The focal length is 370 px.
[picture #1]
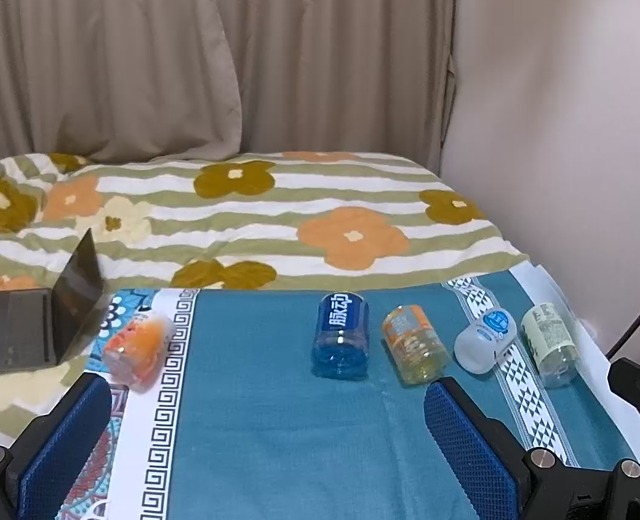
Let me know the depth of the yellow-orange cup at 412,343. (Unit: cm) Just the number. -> 39.8
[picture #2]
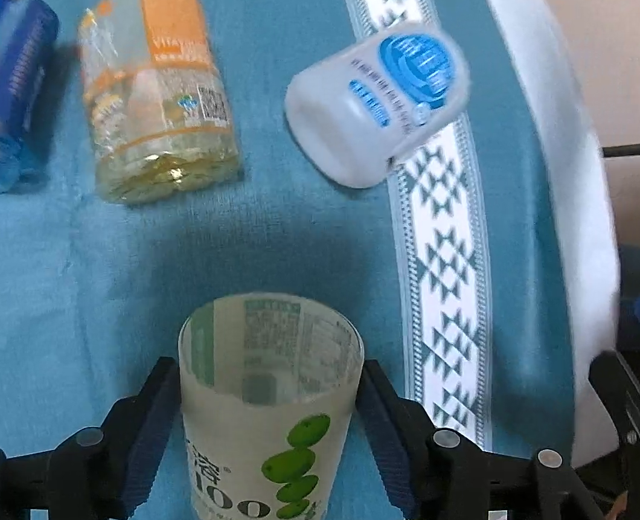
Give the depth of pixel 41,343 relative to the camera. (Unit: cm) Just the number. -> 13.9
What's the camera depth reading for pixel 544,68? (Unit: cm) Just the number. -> 22.0
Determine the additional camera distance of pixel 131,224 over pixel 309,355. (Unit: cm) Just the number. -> 2.2
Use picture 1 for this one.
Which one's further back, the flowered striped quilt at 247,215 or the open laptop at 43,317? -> flowered striped quilt
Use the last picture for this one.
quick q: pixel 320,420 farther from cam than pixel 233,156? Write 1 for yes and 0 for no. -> 0
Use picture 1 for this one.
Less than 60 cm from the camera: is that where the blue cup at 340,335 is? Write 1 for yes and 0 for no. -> 1
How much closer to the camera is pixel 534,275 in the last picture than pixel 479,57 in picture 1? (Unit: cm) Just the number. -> 93.5
